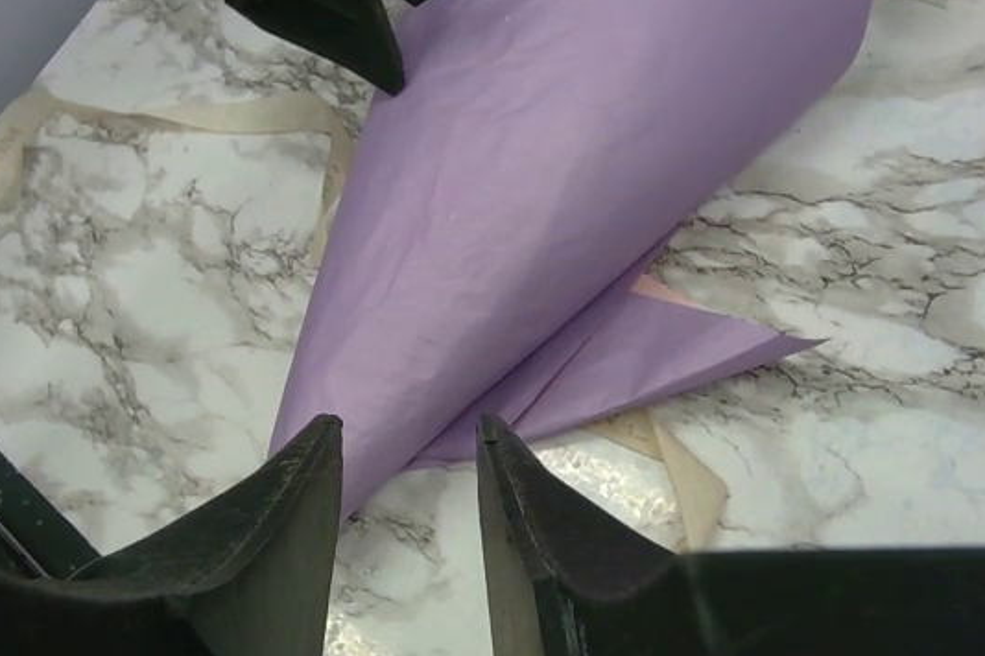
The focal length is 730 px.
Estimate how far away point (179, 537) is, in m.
0.09
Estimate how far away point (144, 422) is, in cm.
43.6
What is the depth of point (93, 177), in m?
0.54
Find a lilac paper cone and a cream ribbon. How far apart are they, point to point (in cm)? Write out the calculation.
Lilac paper cone: at (609, 67), depth ≈ 30.1 cm
Cream ribbon: at (286, 113), depth ≈ 49.6 cm
Offset across the image ≈ 18.0 cm
Depth offset = 49.6 - 30.1 = 19.5 cm
Distance = √(offset across the image² + depth offset²) = √(18.0² + 19.5²) = 26.5 cm
